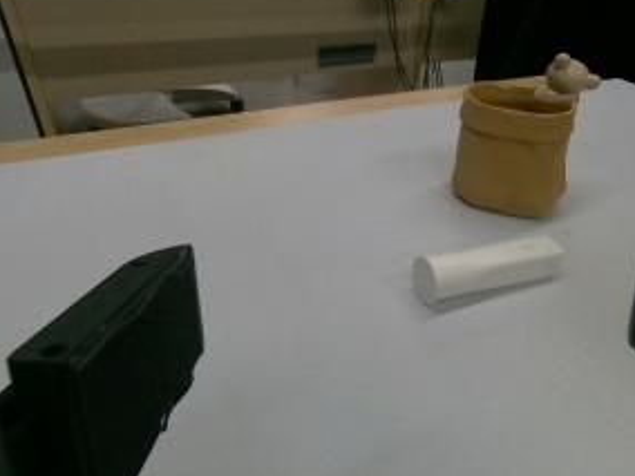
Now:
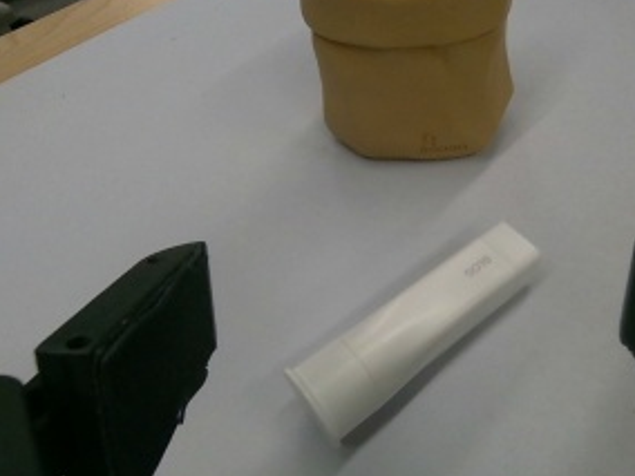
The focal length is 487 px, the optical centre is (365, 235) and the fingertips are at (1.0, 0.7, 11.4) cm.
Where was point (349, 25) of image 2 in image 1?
[483, 122]
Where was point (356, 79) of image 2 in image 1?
[478, 153]
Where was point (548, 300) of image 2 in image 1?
[566, 286]
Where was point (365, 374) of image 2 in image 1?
[460, 270]
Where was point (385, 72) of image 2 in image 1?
[496, 151]
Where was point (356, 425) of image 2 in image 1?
[447, 295]
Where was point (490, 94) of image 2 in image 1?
[552, 181]
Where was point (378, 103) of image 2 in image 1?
[487, 169]
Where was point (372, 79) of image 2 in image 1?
[487, 154]
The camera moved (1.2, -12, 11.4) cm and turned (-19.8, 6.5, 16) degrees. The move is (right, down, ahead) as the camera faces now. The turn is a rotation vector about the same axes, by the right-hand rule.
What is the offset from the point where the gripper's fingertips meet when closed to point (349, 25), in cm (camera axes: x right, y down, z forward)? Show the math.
In image 1: (483, 122)
Lens distortion: small
With the camera's turn undone = (483, 122) rotated by (19.8, -6.5, -16) degrees = (374, -100)
Disparity in y = -100 - 25 = -125 px
Pixels from centre = -100 - 235 = -335 px
Depth = (focal length * move down - pixels from centre * move ahead) / disparity = (487 * (-12) - (-335) * 11.4) / (-125) = (-5844 - (-3819)) / (-125) = -2025 / (-125) = 16.2 cm
Right of the camera = (x - centre x) * depth / focal length = (349 - 365) * 16.2 / 487 = -0.5 cm
Down from the camera = (y - centre y) * depth / focal length = (25 - 235) * 16.2 / 487 = -7.0 cm
Offset = (right, down, depth) - fingertips = (-0.5, -7.0, 16.2) - (1.0, 0.7, 11.4) = (-1.5, -7.7, 4.8) cm
Would the fingertips close on that exact spot? no
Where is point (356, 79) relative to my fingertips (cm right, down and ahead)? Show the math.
In image 1: (478, 153)
Lens distortion: small
With the camera's turn undone = (478, 153) rotated by (19.8, -6.5, -16) degrees = (377, -59)
Disparity in y = -59 - 79 = -138 px
Pixels from centre = -59 - 235 = -294 px
Depth = (focal length * move down - pixels from centre * move ahead) / disparity = (487 * (-12) - (-294) * 11.4) / (-138) = (-5844 - (-3351.6)) / (-138) = -2492.4 / (-138) = 18.1 cm
Right of the camera = (x - centre x) * depth / focal length = (356 - 365) * 18.1 / 487 = -0.3 cm
Down from the camera = (y - centre y) * depth / focal length = (79 - 235) * 18.1 / 487 = -5.8 cm
Offset = (right, down, depth) - fingertips = (-0.3, -5.8, 18.1) - (1.0, 0.7, 11.4) = (-1.3, -6.5, 6.7) cm
Would the fingertips close on that exact spot? no
